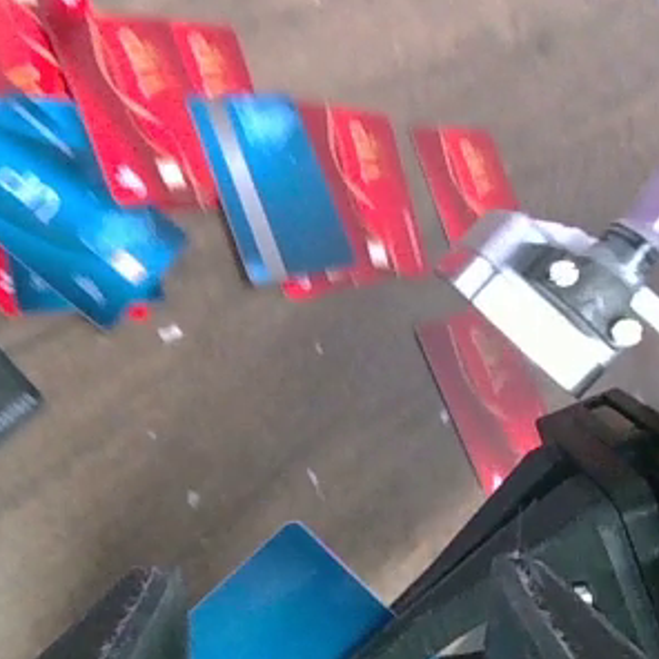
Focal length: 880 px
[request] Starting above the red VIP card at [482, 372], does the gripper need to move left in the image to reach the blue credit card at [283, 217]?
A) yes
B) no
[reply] A) yes
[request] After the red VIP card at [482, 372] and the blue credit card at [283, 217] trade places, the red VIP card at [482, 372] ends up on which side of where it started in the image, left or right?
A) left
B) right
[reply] A) left
